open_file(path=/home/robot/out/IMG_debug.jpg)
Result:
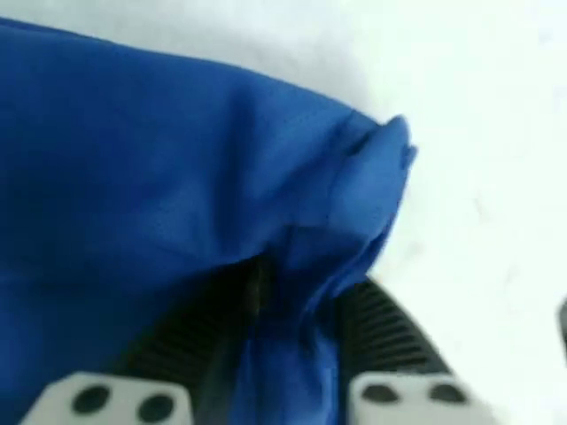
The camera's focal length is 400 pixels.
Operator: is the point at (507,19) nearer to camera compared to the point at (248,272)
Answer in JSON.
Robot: {"estimate": true}
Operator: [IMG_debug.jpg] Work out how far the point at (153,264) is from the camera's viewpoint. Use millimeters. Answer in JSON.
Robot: {"estimate_mm": 113}
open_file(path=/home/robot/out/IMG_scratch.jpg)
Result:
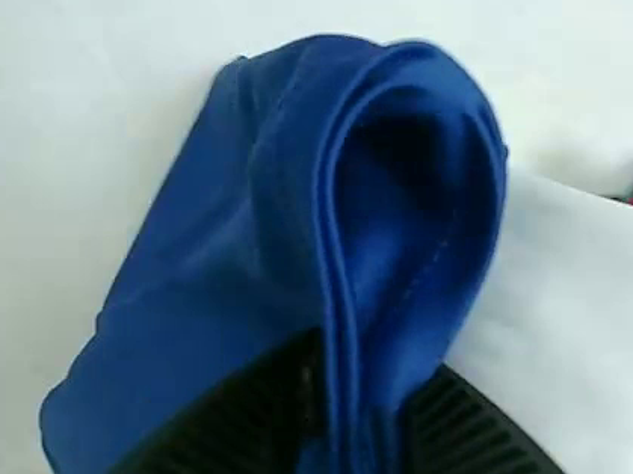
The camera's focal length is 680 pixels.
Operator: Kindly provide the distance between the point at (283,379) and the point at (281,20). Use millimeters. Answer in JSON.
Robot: {"estimate_mm": 167}
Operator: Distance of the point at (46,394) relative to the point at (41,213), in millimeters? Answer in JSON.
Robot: {"estimate_mm": 67}
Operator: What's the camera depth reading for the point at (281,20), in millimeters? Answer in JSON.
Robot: {"estimate_mm": 249}
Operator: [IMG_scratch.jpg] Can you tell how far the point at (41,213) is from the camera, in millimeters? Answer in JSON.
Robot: {"estimate_mm": 266}
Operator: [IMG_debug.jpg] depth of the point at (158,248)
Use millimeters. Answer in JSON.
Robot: {"estimate_mm": 111}
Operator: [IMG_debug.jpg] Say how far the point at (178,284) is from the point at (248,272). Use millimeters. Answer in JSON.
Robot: {"estimate_mm": 21}
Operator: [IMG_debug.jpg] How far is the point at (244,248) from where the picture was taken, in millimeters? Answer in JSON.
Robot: {"estimate_mm": 111}
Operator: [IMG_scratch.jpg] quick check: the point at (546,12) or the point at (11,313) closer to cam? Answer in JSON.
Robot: {"estimate": "point at (546,12)"}
